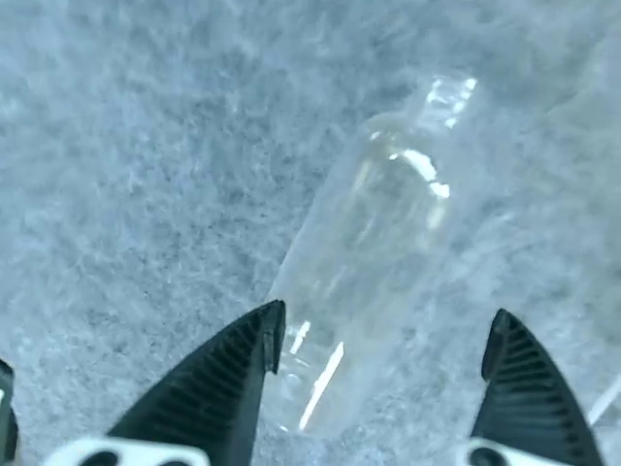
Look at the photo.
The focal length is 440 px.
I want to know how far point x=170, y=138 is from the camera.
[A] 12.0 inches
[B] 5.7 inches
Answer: [B]
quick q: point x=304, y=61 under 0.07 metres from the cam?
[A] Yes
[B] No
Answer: [B]
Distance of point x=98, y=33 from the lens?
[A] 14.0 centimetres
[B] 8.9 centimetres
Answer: [A]
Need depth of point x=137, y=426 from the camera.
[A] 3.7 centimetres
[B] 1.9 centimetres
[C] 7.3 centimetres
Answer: [C]
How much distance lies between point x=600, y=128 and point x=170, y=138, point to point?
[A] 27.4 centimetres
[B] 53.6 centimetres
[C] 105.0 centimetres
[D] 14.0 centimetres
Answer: [D]
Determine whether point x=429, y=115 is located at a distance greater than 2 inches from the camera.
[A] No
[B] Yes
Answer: [B]
